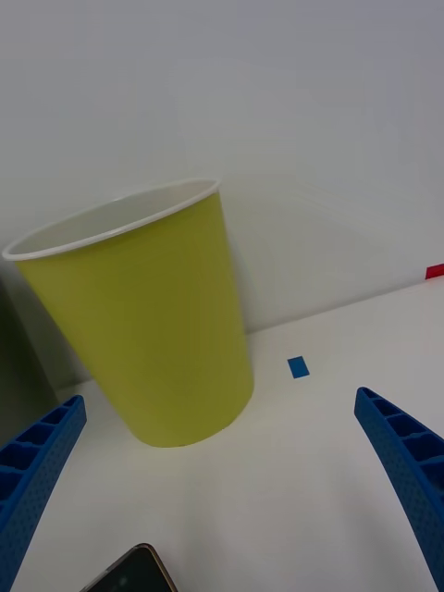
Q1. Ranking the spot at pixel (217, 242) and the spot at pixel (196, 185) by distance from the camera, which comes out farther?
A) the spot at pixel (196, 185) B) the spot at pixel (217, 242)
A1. A

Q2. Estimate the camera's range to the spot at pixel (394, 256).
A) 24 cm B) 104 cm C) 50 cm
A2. C

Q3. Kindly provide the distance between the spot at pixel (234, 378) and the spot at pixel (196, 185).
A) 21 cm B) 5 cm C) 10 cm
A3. A

